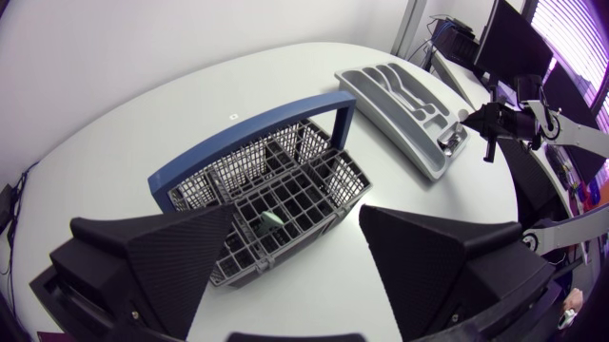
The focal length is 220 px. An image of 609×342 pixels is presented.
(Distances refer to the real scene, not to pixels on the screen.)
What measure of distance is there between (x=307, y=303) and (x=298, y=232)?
5.52 inches

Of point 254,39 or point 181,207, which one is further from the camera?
point 254,39

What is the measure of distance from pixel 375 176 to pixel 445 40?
3.762 feet

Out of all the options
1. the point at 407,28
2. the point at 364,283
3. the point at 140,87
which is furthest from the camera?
the point at 407,28

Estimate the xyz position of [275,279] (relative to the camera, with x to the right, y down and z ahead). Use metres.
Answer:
(-0.029, 0.183, 0.277)

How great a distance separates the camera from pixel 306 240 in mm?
255

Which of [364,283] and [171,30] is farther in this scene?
[171,30]

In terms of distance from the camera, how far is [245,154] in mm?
261

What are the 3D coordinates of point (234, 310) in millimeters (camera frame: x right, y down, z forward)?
(-87, 222, 241)

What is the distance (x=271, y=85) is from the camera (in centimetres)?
55.4

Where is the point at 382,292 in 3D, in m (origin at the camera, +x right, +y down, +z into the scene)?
(0.137, 0.218, 0.271)

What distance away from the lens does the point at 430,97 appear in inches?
22.20

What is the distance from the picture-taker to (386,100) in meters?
0.509

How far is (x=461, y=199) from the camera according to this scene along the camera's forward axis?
0.386 meters

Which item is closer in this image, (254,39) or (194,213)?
(194,213)

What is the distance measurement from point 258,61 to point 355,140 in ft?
1.326

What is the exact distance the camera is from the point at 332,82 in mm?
595

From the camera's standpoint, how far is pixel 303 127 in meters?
0.302

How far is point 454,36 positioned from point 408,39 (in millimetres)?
457

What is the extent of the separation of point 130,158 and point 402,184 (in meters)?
0.581

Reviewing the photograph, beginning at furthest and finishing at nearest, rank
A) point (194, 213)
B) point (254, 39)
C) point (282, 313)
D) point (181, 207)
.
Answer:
point (254, 39), point (282, 313), point (181, 207), point (194, 213)

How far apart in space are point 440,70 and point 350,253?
50.45 inches

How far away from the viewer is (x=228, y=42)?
596mm
